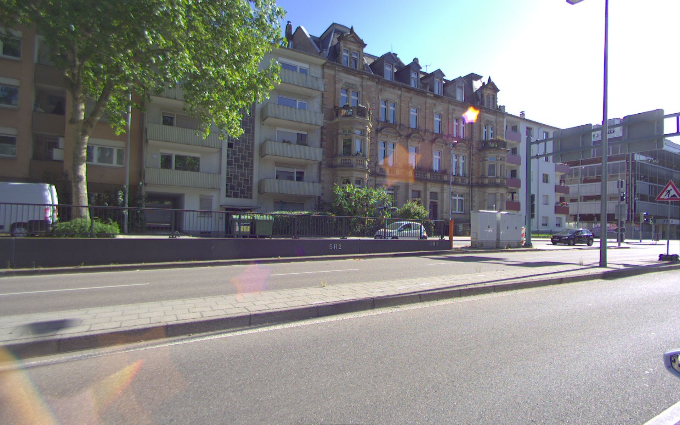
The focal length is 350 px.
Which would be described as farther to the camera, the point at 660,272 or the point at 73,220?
the point at 73,220

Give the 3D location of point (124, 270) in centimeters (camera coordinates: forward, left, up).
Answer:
(1037, 649, -159)

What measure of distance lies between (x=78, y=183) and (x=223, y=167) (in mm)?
9522

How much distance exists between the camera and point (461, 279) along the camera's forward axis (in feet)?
23.8

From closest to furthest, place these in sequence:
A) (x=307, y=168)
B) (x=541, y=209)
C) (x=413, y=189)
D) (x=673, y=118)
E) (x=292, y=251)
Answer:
(x=292, y=251), (x=673, y=118), (x=307, y=168), (x=413, y=189), (x=541, y=209)

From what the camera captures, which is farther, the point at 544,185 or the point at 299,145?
the point at 544,185

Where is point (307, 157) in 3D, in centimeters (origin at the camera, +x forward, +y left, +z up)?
(2790, 281, 444)

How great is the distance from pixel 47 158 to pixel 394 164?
26.3 m

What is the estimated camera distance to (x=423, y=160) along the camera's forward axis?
36.1 meters

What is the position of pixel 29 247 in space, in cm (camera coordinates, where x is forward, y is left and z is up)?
(1036, 929, -92)

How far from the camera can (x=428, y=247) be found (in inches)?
730

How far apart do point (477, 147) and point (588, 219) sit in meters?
39.2

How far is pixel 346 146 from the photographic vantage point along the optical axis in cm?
3559

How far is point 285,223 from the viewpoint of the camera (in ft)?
82.2

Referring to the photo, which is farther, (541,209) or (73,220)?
(541,209)

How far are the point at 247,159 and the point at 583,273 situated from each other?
2303 cm

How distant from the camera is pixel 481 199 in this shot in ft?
129

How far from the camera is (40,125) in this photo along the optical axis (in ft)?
68.2

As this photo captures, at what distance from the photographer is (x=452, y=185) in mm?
38044

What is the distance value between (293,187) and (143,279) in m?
19.0

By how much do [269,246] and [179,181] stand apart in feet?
41.2

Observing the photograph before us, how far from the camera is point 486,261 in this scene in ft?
41.3

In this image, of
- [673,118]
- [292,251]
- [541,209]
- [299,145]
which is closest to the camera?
[292,251]
